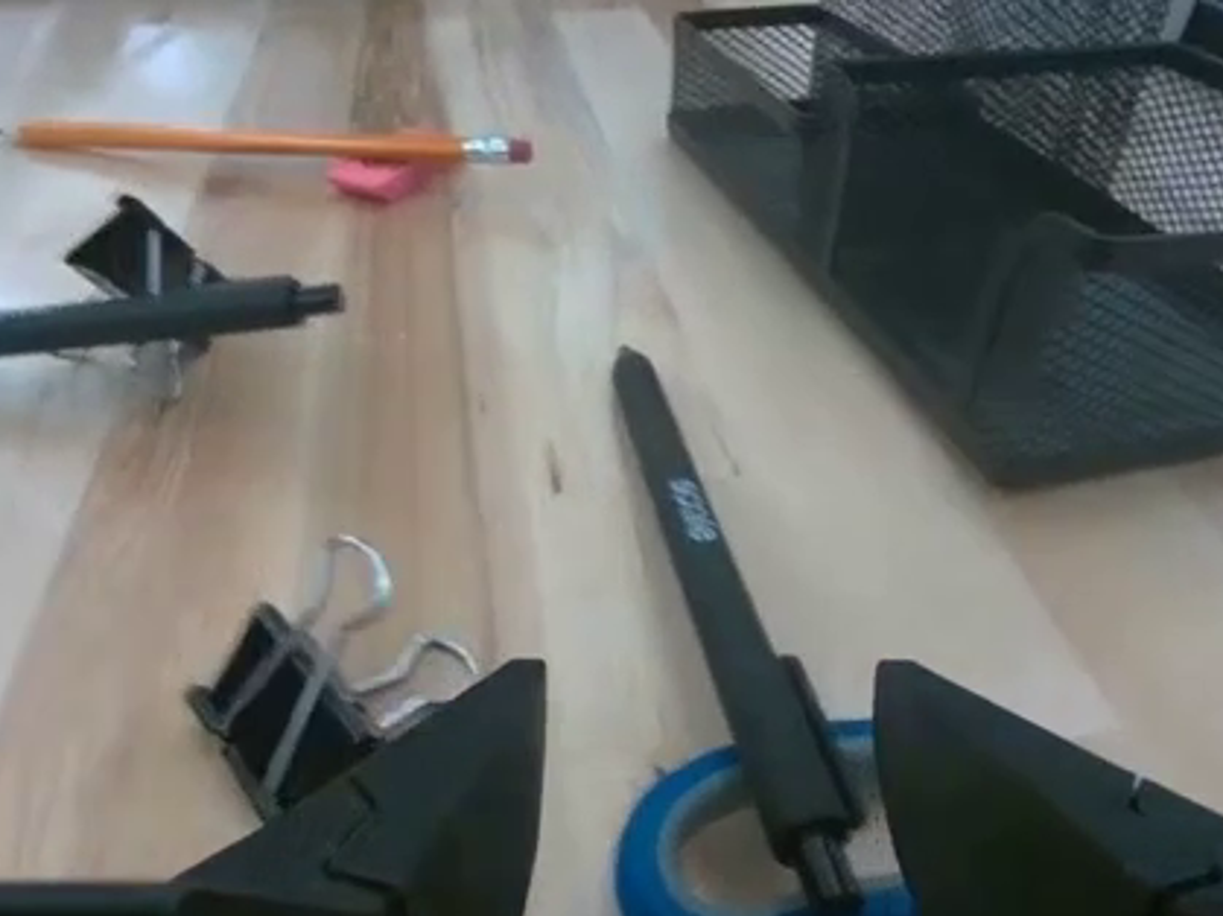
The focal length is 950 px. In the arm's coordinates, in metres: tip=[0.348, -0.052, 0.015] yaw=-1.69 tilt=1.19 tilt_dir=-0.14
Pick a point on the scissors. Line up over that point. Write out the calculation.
Scissors: pixel (704, 873)
Going straight down, the gripper lands at: (693, 802)
Offset right in the image: about 0.002 m
Offset up in the image: about -0.004 m
Image right, in the arm's axes = (cos(yaw), sin(yaw)) = (cos(-1.69), sin(-1.69)) = (-0.119, -0.993)
Image up, in the arm's axes = (-sin(yaw), cos(yaw)) = (0.993, -0.119)
Move = offset right * image right + offset up * image up = 0.002 * (-0.119, -0.993) + (-0.004) * (0.993, -0.119) = (-0.004, -0.002) m
Target = tip + move = (0.348, -0.052) + (-0.004, -0.002) = (0.344, -0.054) m
Length of the move = sqrt((-0.004)^2 + (-0.002)^2) = 0.004 m
Lined up already (within 0.02 m)? 0.004 < 0.02, so yes
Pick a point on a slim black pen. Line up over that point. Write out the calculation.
Slim black pen: pixel (725, 611)
Going straight down, the gripper lands at: (693, 802)
Offset right in the image: about 0.006 m
Offset up in the image: about 0.029 m
Image right, in the arm's axes = (cos(yaw), sin(yaw)) = (cos(-1.69), sin(-1.69)) = (-0.119, -0.993)
Image up, in the arm's axes = (-sin(yaw), cos(yaw)) = (0.993, -0.119)
Move = offset right * image right + offset up * image up = 0.006 * (-0.119, -0.993) + 0.029 * (0.993, -0.119) = (0.028, -0.009) m
Target = tip + move = (0.348, -0.052) + (0.028, -0.009) = (0.376, -0.061) m
Length of the move = sqrt(0.028^2 + (-0.009)^2) = 0.029 m
Lined up already (within 0.02 m)? 0.029 >= 0.02, so no
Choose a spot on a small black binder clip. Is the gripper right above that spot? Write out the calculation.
Small black binder clip: pixel (281, 701)
Going straight down, the gripper lands at: (693, 802)
Offset right in the image: about -0.058 m
Offset up in the image: about 0.015 m
Image right, in the arm's axes = (cos(yaw), sin(yaw)) = (cos(-1.69), sin(-1.69)) = (-0.119, -0.993)
Image up, in the arm's axes = (-sin(yaw), cos(yaw)) = (0.993, -0.119)
Move = offset right * image right + offset up * image up = -0.058 * (-0.119, -0.993) + 0.015 * (0.993, -0.119) = (0.022, 0.056) m
Target = tip + move = (0.348, -0.052) + (0.022, 0.056) = (0.370, 0.004) m
Length of the move = sqrt(0.022^2 + 0.056^2) = 0.060 m
Lined up (within 0.02 m)? 0.060 >= 0.02, so no
